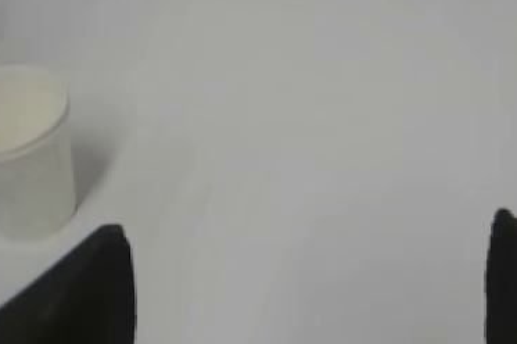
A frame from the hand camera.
**I want to know the distance between the gripper fingertips and the cup at column 10, row 149. I need it in centimetres. Tell me briefly.**
Roughly 29.4 cm.

